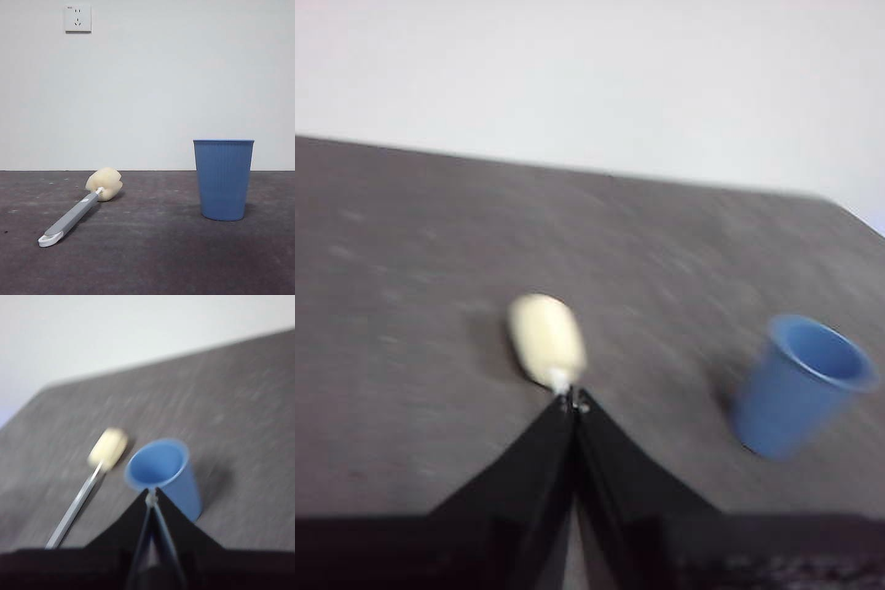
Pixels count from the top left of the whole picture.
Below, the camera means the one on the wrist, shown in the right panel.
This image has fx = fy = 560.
<question>How much length does the cup at <804, 385> have (meters)? Return JSON.</question>
<answer>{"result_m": 0.123}</answer>
<question>what is distance of the cup at <804, 385> to the camera
Report lengths in meters. Return JSON.</question>
<answer>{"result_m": 0.424}</answer>
